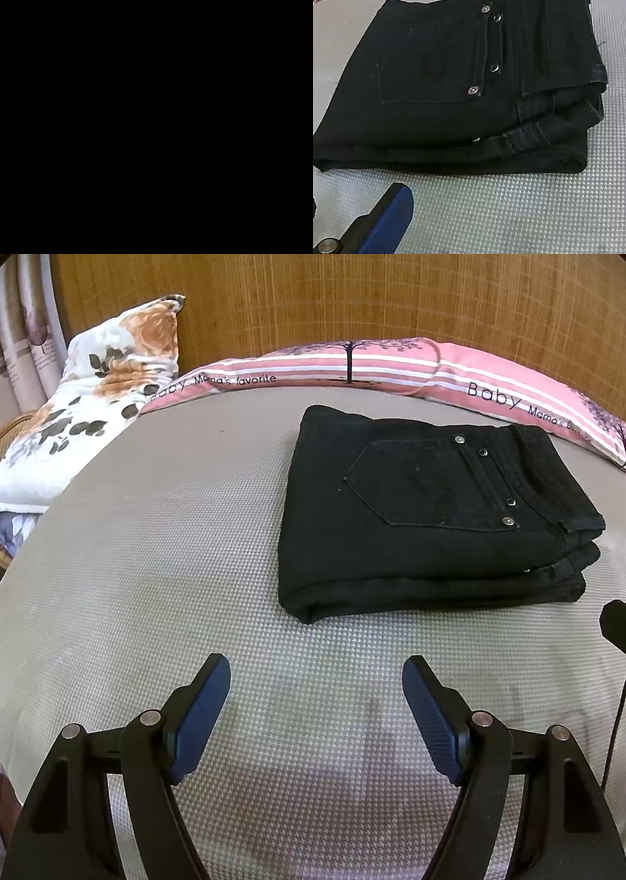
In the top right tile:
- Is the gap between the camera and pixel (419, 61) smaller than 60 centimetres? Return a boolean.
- True
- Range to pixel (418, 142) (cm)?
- About 20.6 centimetres
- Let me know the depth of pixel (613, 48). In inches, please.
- About 10.0 inches
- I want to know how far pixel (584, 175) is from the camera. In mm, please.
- About 188 millimetres
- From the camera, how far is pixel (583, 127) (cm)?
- About 17.1 centimetres
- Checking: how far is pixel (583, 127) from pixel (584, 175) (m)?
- About 0.040 metres
